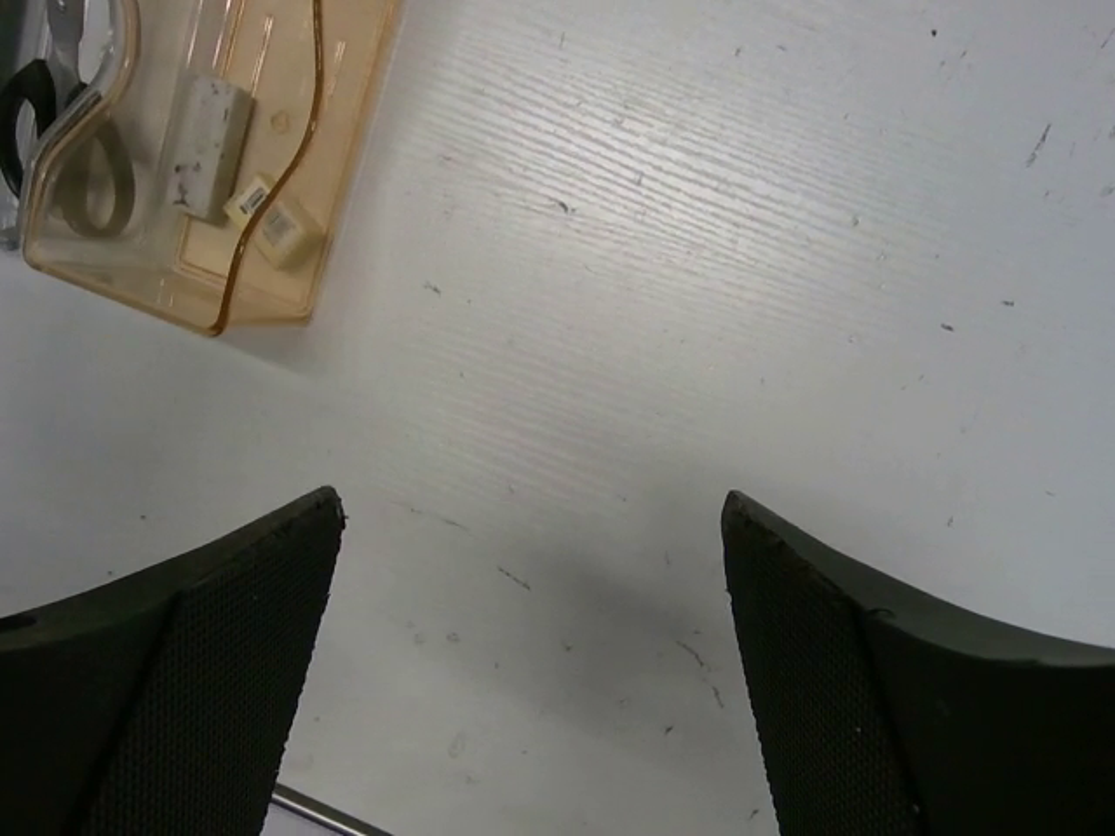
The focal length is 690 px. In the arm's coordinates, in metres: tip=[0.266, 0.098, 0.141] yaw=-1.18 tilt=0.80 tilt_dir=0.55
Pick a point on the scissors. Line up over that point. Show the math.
Scissors: at (47, 86)
Going straight down, the gripper lands at: (595, 436)
Offset right in the image ≈ -0.216 m
Offset up in the image ≈ 0.139 m
Image right, in the arm's axes = (cos(yaw), sin(yaw)) = (cos(-1.18), sin(-1.18)) = (0.381, -0.925)
Image up, in the arm's axes = (-sin(yaw), cos(yaw)) = (0.925, 0.381)
Move = offset right * image right + offset up * image up = -0.216 * (0.381, -0.925) + 0.139 * (0.925, 0.381) = (0.046, 0.253) m
Target = tip + move = (0.266, 0.098) + (0.046, 0.253) = (0.312, 0.351) m
Length of the move = sqrt(0.046^2 + 0.253^2) = 0.257 m
Lined up already (within 0.02 m)? 0.257 >= 0.02, so no
